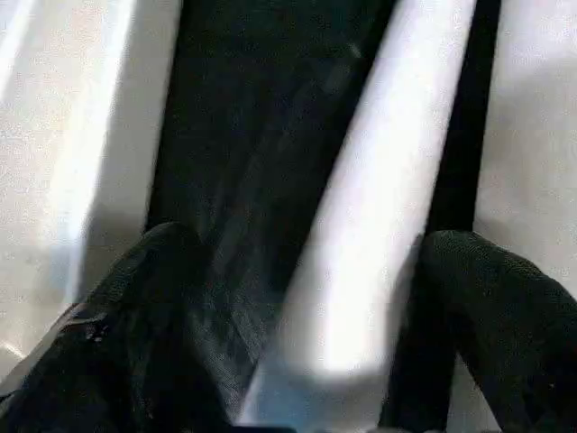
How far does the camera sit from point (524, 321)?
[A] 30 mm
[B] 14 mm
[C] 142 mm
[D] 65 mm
D
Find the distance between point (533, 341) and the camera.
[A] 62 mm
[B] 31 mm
A
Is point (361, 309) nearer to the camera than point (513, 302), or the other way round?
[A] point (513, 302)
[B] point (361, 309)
A
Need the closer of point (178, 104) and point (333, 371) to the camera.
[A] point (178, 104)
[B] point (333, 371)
B
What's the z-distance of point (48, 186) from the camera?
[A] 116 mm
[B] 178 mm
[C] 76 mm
B
